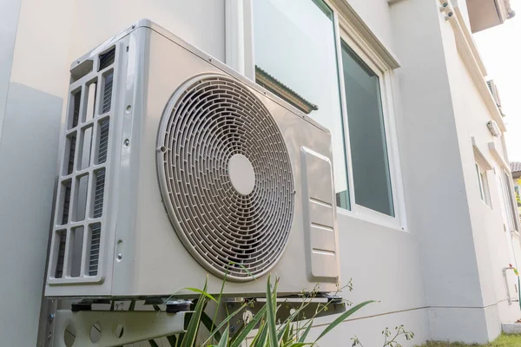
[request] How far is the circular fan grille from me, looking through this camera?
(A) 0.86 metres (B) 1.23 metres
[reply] B
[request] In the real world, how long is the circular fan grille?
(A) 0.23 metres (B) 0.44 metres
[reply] B
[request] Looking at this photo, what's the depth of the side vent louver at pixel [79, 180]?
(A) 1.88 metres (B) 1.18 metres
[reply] B
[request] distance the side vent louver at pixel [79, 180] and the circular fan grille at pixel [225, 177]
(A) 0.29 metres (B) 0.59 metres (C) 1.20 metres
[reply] A
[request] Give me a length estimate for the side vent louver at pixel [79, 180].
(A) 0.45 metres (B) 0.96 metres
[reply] A
